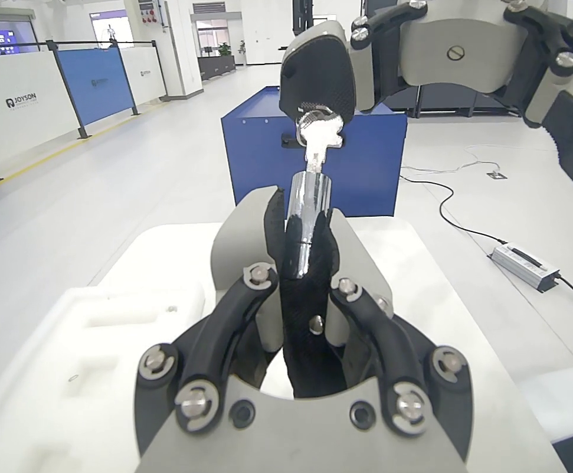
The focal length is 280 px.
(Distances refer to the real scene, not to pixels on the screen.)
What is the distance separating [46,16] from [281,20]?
452.5 centimetres

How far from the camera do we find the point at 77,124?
3.752 m

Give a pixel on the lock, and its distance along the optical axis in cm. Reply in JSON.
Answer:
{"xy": [305, 206], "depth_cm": 12.2}

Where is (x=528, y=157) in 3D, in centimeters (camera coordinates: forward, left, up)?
(248.8, -236.5, 76.3)

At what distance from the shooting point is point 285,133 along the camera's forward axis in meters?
0.608

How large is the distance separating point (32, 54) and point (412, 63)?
15.075 ft

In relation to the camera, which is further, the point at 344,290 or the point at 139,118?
the point at 139,118

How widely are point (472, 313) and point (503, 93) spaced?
49.04 inches

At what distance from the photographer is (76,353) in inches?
14.08

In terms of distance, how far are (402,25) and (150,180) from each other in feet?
8.718

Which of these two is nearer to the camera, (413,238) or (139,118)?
(413,238)

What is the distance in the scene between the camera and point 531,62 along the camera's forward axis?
109 mm

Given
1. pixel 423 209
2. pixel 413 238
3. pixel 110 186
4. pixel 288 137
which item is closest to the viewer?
pixel 413 238

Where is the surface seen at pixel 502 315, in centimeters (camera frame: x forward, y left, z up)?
(109.9, -88.4, -32.6)

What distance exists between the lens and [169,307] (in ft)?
1.354

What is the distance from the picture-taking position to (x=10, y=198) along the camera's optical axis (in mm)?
2354

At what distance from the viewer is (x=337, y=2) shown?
5.197 metres

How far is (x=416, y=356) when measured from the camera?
7.1cm
